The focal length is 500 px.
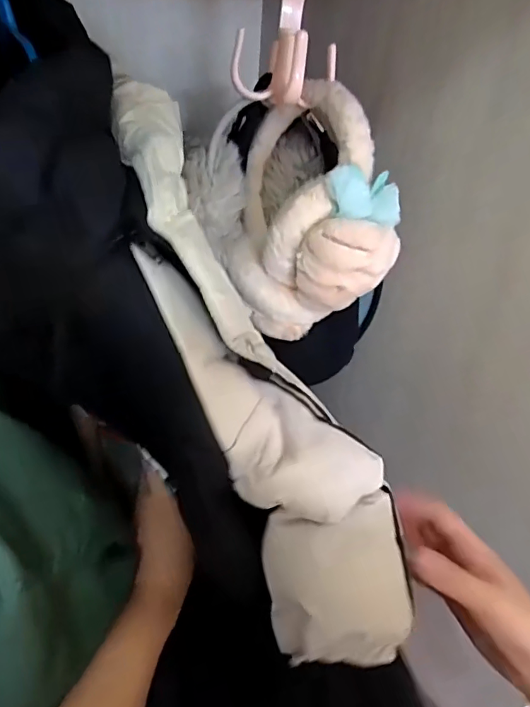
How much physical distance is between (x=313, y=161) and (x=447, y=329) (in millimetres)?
207

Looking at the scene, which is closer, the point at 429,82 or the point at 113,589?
the point at 113,589

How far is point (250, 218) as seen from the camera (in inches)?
18.71

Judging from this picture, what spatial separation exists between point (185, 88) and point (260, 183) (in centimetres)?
18.9

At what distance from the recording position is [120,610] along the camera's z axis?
1.220ft

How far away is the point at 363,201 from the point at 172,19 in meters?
0.343

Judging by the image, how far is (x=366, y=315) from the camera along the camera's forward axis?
20.95 inches

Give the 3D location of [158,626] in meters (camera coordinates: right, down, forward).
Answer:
(-0.082, 0.211, 0.387)

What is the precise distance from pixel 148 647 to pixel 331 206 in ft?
1.155

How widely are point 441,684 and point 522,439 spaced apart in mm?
387

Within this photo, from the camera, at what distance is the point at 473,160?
414 millimetres

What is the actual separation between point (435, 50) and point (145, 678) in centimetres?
53.5

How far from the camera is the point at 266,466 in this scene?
0.255 meters

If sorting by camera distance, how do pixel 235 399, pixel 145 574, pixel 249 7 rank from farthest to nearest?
pixel 249 7, pixel 145 574, pixel 235 399

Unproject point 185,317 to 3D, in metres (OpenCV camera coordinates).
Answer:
(-0.038, -0.017, 0.240)

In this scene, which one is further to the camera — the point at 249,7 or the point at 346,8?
the point at 249,7

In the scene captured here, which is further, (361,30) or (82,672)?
(361,30)

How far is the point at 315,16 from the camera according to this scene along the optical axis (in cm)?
50.5

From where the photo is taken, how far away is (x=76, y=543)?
0.939 ft

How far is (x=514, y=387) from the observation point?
446mm

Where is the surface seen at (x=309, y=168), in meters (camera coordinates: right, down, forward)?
(0.042, -0.174, 0.470)

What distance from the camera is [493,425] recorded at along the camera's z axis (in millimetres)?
473

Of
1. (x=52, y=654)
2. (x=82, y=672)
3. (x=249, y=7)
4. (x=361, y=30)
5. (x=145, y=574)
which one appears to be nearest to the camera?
(x=52, y=654)
